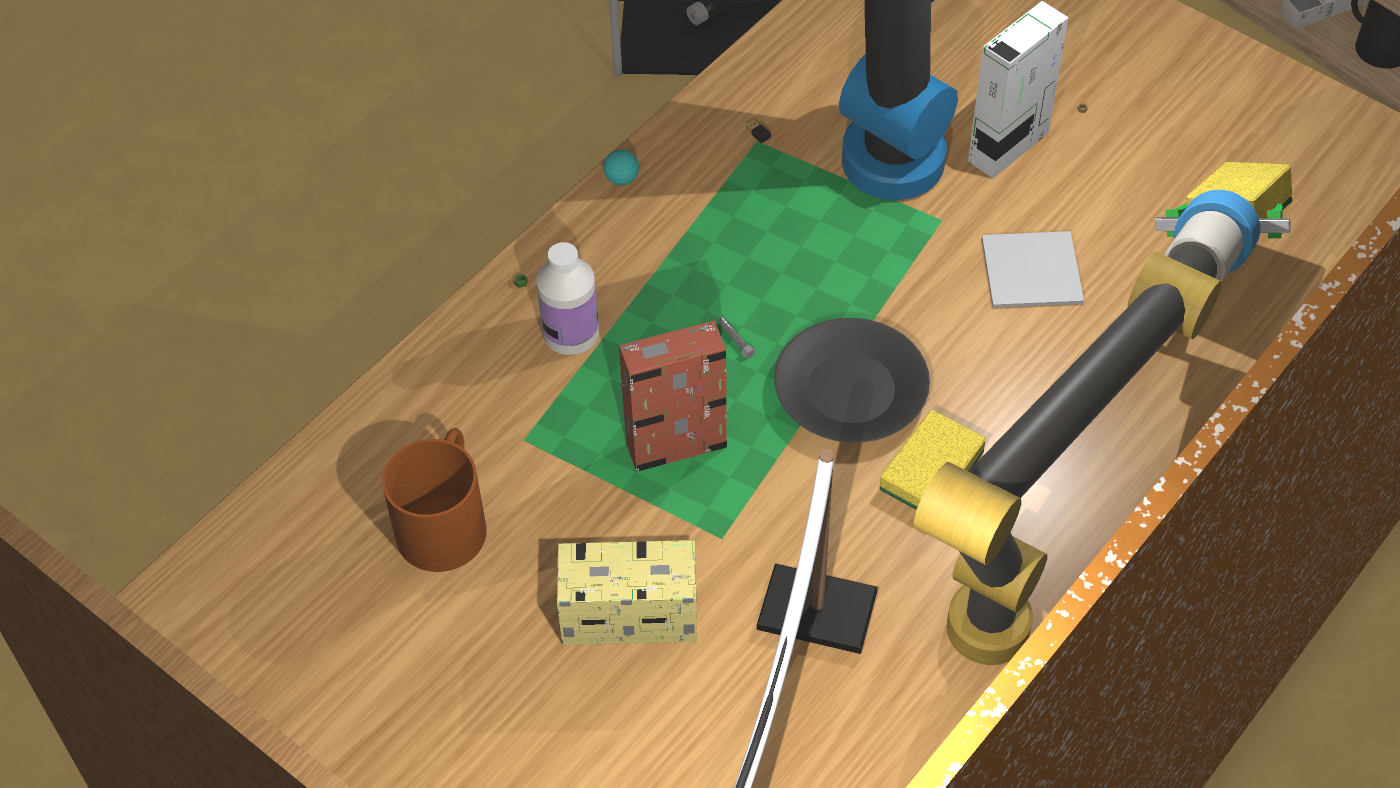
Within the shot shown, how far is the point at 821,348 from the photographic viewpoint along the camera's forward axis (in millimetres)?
2204

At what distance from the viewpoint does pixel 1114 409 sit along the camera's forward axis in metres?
2.165

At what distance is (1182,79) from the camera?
2.437m

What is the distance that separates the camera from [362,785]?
76.01 inches

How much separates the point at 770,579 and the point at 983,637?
0.212 meters

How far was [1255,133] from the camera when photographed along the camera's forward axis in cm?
238.6

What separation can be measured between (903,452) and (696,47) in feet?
4.798

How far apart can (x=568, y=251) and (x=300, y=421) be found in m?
0.987

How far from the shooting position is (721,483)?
6.951ft

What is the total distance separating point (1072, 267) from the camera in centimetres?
226.9

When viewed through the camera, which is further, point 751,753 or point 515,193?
point 515,193

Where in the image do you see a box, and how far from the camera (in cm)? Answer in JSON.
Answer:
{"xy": [1017, 88], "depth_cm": 225.8}

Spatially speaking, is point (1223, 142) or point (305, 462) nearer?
point (305, 462)

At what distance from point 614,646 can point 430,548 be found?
20.0 centimetres

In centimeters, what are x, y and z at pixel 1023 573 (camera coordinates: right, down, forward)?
(28.8, 16.0, 188.6)

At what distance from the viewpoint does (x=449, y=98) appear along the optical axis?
3.365 metres

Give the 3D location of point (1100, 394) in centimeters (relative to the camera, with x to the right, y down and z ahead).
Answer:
(34.1, 0.0, 180.7)

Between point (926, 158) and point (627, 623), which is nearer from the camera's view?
point (627, 623)
